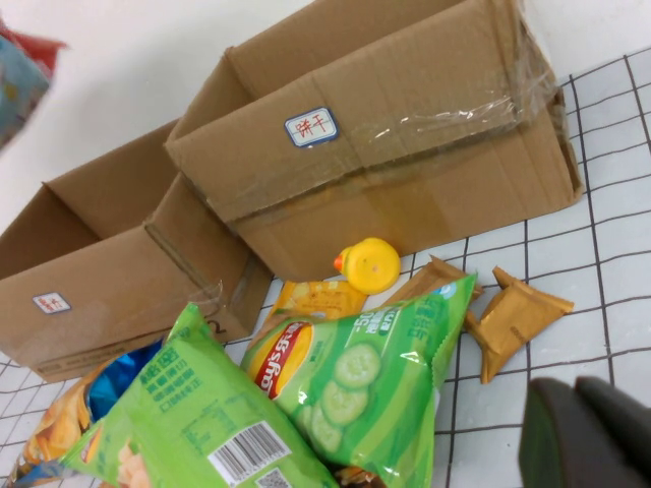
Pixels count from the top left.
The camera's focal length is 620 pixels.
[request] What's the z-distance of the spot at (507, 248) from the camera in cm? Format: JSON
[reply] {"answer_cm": 49.2}
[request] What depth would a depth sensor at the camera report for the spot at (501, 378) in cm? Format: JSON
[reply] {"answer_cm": 40.8}
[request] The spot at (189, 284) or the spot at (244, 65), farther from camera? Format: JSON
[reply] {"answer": "spot at (244, 65)"}
